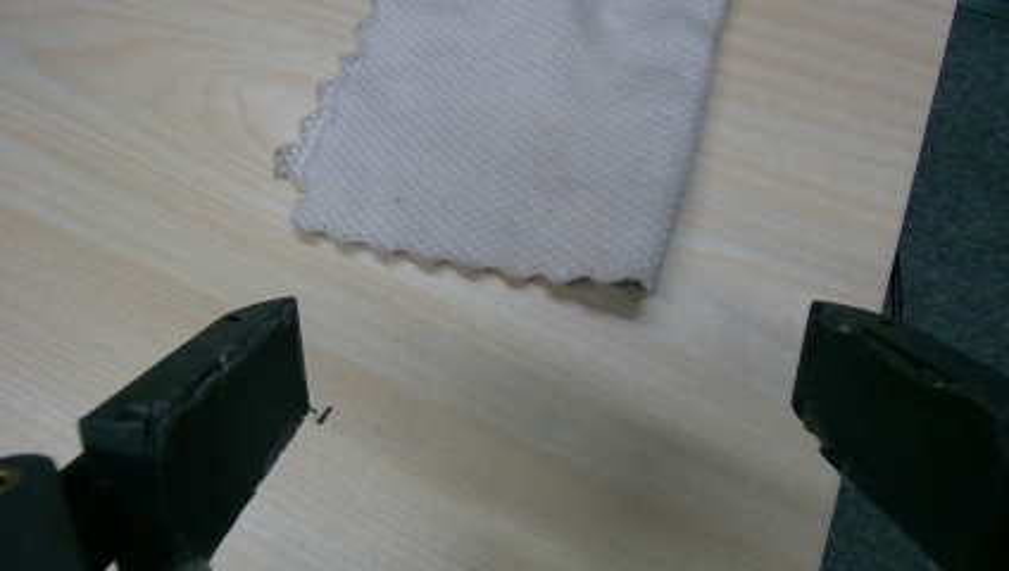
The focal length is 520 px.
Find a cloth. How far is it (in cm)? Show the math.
Position in the image: (524, 143)
Opposite edges: (315, 107), (694, 146)
Apparent size = √((694 - 315)² + (146 - 107)²) = 381 px
Real size ≈ 12.6 cm
Distance from the camera = focal length × real size / apparent size = 520 × 12.6 / 381 = 17.2 cm
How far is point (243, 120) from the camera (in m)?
0.179
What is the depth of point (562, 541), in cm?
12.9
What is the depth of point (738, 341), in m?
0.141
